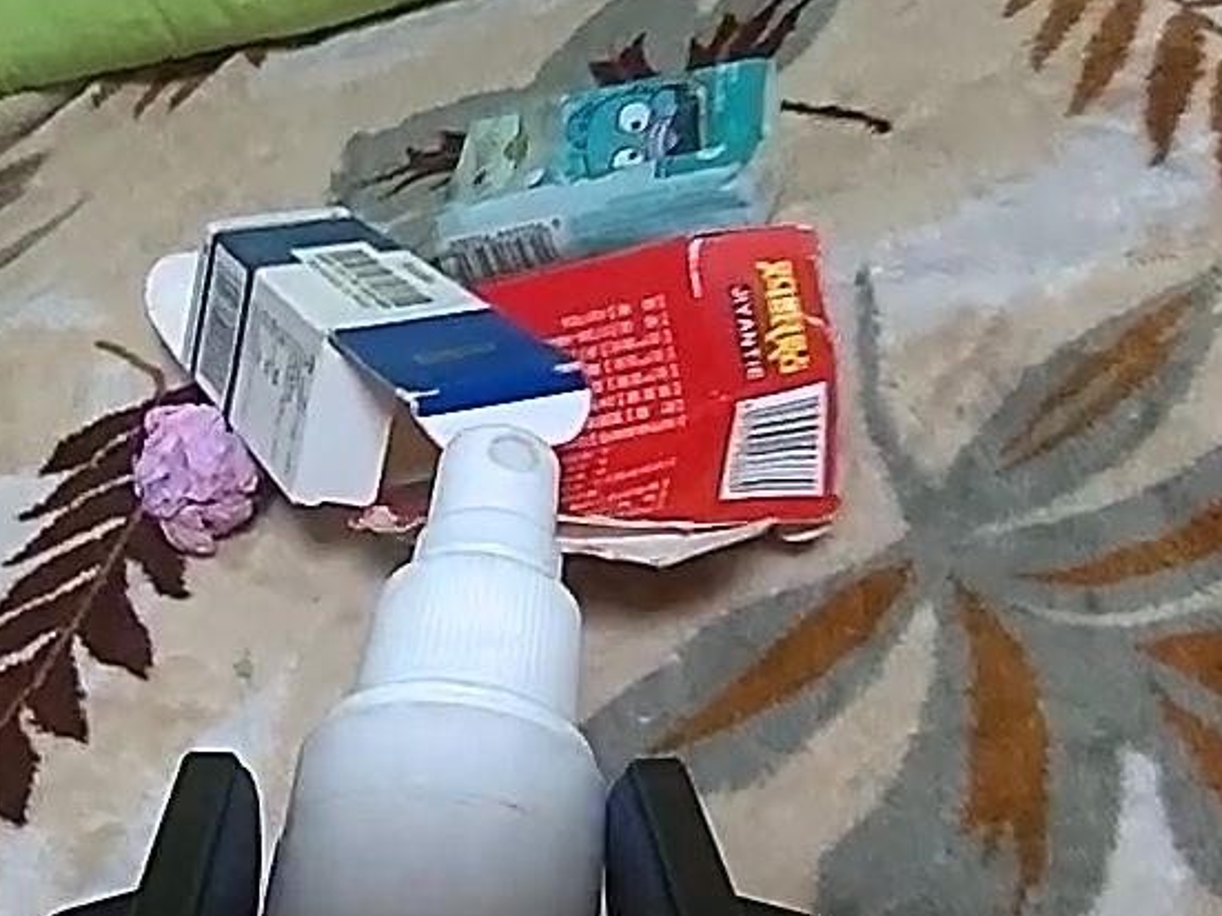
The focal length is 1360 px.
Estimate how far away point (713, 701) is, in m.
0.215
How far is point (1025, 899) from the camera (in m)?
0.168
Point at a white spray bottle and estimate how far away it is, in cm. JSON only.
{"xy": [440, 910], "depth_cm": 11.3}
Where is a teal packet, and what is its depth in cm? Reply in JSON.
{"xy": [635, 143], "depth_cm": 29.9}
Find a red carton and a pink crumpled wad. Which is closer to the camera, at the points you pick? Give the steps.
Red carton: pixel (699, 369), depth ≈ 25.4 cm
Pink crumpled wad: pixel (202, 477), depth ≈ 27.9 cm
Depths: 25.4 < 27.9
Closer: red carton
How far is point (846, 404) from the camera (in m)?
0.241
